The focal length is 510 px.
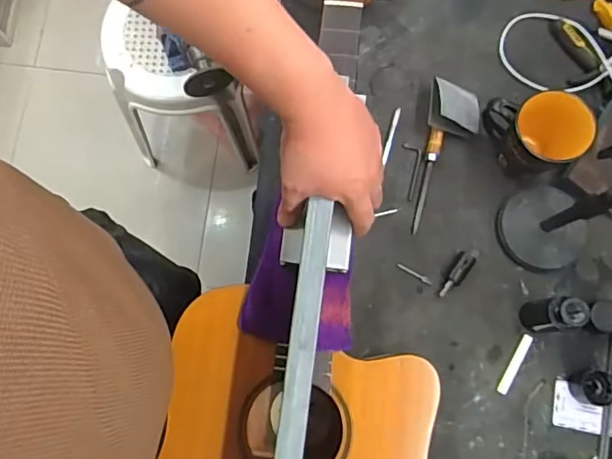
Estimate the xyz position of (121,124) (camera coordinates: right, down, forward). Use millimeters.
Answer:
(-555, -317, 1520)

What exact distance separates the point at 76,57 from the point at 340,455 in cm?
148.0

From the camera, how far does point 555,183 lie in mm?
691

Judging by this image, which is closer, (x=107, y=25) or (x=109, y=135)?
(x=107, y=25)

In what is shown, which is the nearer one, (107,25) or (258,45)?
(258,45)

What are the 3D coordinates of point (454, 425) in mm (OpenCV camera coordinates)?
(184, 244, 649)

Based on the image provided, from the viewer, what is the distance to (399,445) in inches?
20.74

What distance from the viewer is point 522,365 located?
661 mm

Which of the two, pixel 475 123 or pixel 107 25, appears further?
pixel 107 25

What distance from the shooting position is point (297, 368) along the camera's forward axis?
1.532 feet

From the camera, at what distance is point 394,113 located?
739 millimetres

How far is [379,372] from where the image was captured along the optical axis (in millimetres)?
543

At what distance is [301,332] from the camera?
47.2 centimetres

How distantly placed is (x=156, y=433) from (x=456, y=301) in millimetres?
422

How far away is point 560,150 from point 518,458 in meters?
0.37

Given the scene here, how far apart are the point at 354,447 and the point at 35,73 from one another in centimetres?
151.1

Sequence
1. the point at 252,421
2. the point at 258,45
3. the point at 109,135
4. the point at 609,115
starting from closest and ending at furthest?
the point at 258,45 < the point at 252,421 < the point at 609,115 < the point at 109,135

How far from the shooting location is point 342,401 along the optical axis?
1.780 ft

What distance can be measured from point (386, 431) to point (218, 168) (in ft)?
3.58

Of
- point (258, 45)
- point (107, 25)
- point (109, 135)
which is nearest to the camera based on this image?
point (258, 45)

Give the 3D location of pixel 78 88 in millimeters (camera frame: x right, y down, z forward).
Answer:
(-691, -427, 1525)

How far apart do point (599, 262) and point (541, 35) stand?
33.7cm

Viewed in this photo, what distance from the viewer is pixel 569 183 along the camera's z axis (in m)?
0.68
